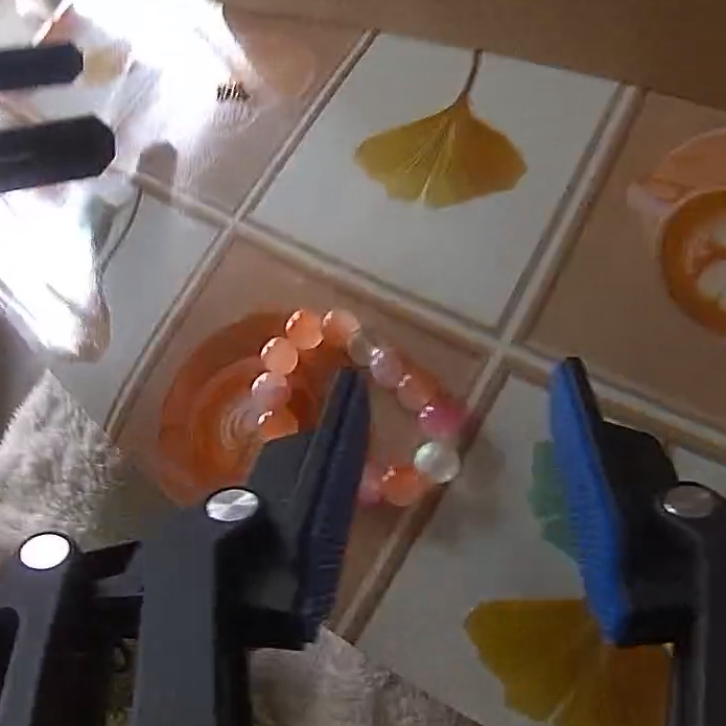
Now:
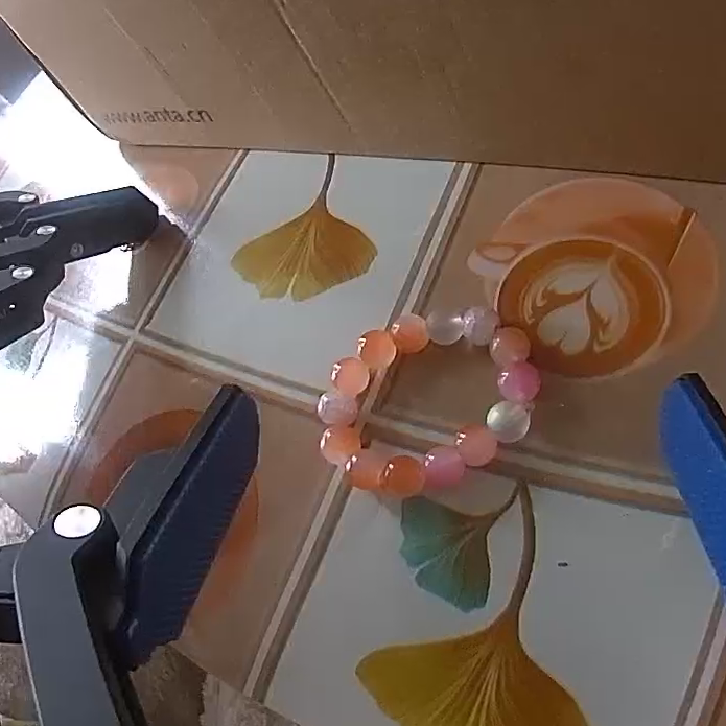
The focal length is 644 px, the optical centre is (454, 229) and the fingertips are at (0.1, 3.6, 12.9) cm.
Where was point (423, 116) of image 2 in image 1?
[596, 29]
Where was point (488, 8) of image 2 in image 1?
out of view
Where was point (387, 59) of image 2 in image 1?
out of view
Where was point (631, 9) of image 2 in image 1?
out of view
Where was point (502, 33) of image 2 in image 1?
out of view
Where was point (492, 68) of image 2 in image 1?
out of view
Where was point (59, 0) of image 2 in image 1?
out of view
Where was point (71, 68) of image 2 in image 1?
out of view
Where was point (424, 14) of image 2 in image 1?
out of view
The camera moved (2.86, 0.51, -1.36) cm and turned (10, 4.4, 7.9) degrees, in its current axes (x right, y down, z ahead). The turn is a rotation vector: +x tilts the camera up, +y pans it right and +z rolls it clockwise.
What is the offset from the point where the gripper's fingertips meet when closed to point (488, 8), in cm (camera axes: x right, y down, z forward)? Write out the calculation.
Match in image 1: out of view, so can't triangulate
Estimated depth ≈ 14.2 cm
Right of the camera ≈ 0.8 cm
Down from the camera ≈ -5.1 cm
From the fingertips = (right, down, depth) - fingertips = (0.8, -5.1, 14.2) - (0.1, 3.6, 12.9) = (0.7, -8.7, 1.3) cm
Between the fingers? no
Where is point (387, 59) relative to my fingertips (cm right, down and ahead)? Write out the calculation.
Match in image 1: out of view, so can't triangulate
Estimated depth ≈ 16.8 cm
Right of the camera ≈ -1.8 cm
Down from the camera ≈ -4.6 cm
From the fingertips = (right, down, depth) - fingertips = (-1.8, -4.6, 16.8) - (0.1, 3.6, 12.9) = (-1.9, -8.2, 3.9) cm
Between the fingers? no
